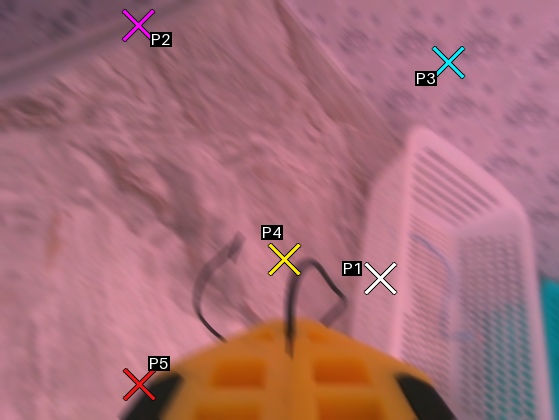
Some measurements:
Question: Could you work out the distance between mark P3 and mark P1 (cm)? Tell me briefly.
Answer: Roughly 32.5 cm.

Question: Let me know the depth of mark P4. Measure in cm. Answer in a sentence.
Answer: It's 38.5 cm away.

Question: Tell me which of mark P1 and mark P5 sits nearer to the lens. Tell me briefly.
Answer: Closer: mark P5

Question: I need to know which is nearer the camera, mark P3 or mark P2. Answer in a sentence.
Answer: I'd say mark P2.

